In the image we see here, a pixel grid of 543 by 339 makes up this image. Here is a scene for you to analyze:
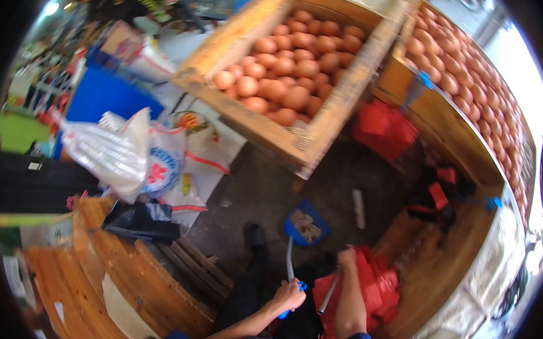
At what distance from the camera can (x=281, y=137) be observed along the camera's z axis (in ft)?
0.859

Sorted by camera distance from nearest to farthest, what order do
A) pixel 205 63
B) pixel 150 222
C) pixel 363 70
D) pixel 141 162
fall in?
pixel 363 70 < pixel 205 63 < pixel 141 162 < pixel 150 222

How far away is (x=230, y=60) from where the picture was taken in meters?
0.387

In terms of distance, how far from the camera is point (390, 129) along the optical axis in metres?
0.466

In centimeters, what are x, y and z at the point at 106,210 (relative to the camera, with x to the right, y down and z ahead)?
(-86.5, 20.0, 66.4)

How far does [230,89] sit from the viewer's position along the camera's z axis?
0.384 meters

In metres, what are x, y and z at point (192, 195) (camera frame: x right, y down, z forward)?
(-0.515, 0.169, 1.128)

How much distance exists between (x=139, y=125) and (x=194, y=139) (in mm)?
319

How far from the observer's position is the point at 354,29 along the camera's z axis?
33.7 cm

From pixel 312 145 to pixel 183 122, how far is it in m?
0.932

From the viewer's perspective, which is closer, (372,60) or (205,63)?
(372,60)

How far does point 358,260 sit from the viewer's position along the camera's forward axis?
0.554 metres

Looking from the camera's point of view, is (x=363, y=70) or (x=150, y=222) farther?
(x=150, y=222)

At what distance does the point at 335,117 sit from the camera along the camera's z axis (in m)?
0.257

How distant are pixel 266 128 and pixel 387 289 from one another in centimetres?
56.1

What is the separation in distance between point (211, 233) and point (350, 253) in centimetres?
103.4

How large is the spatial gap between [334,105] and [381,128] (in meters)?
0.341

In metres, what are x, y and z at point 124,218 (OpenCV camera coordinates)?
(-0.772, 0.250, 0.724)

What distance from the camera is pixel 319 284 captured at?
61.5 cm

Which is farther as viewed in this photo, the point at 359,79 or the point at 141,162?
the point at 141,162

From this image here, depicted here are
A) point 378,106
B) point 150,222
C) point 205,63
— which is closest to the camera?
point 205,63

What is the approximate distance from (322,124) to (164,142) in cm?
75.1

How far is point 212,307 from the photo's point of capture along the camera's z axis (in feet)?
3.441
